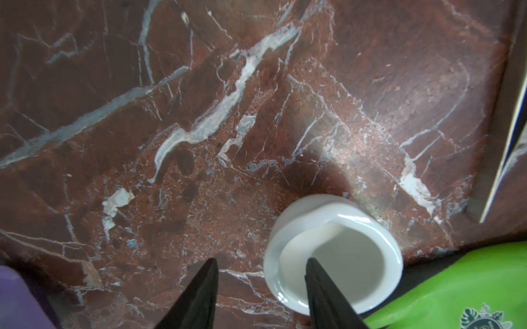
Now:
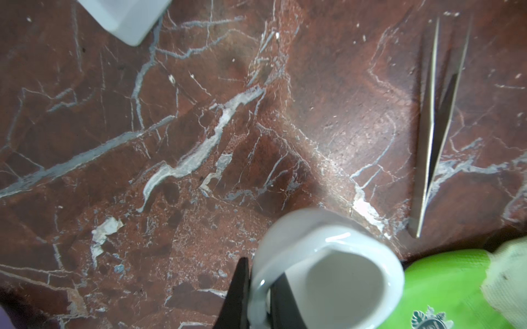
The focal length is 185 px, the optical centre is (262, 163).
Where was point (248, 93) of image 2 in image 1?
[278, 35]
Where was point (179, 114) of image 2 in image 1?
[194, 64]
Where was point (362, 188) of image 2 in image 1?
[414, 161]
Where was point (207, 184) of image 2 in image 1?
[226, 152]
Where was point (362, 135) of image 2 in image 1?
[421, 91]
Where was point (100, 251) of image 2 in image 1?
[112, 224]
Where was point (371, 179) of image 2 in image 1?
[427, 150]
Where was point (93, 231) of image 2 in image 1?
[104, 202]
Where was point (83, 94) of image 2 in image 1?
[84, 41]
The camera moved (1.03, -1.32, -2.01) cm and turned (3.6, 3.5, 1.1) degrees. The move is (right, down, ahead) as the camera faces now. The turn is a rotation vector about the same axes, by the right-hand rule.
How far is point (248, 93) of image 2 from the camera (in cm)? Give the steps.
Same point in image 1: (278, 35)
Lens distortion: small, but non-square pixels can throw off triangulation
Depth ≈ 11.7 cm
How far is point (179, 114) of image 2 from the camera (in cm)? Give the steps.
Same point in image 1: (194, 64)
Lens distortion: small, but non-square pixels can throw off triangulation
Depth ≈ 12.2 cm
